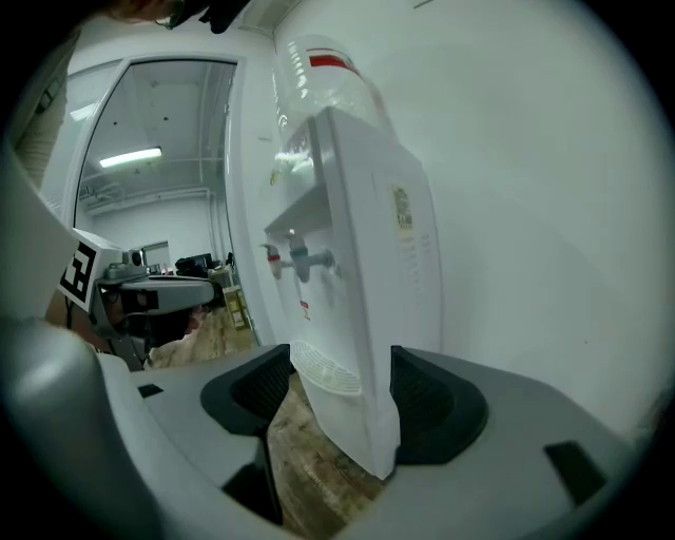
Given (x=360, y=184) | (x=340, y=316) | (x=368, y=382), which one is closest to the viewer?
(x=360, y=184)

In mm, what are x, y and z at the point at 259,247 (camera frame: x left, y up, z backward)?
(401, 114, -771)

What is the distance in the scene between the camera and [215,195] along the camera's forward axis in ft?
11.133

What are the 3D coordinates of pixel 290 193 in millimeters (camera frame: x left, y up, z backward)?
(70, 112, -217)

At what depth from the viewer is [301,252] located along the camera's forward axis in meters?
0.208

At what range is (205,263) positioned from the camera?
3166 mm

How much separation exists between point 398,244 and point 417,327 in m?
0.147

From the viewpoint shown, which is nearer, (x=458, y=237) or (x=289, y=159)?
(x=289, y=159)

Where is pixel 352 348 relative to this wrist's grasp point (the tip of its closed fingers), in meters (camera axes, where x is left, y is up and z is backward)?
(-0.030, -0.071, -0.129)

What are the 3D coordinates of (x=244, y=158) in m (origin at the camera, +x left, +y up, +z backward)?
(0.510, 0.604, -0.694)

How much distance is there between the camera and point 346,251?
0.540 feet

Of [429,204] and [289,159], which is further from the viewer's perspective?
[429,204]

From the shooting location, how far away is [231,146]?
0.643m

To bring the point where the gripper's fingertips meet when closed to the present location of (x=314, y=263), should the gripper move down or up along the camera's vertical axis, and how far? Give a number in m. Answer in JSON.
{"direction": "up", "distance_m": 0.062}

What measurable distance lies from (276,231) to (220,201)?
455.9cm

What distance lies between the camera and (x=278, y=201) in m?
0.252

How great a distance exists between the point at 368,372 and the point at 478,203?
37.2 centimetres

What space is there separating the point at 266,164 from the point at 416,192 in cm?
88.1

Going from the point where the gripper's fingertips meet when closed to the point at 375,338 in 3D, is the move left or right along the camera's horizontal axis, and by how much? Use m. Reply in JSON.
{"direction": "right", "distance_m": 0.050}

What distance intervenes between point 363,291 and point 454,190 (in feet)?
1.053

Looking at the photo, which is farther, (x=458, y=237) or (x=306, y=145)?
(x=458, y=237)

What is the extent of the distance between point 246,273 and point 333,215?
0.728 meters

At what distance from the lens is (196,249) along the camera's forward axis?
10.444ft

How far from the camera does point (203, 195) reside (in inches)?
125.87

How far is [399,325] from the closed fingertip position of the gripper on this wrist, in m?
0.134

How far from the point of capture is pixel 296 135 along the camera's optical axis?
7.04 inches

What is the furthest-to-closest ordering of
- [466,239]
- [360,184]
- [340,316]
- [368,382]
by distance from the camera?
[466,239]
[340,316]
[368,382]
[360,184]
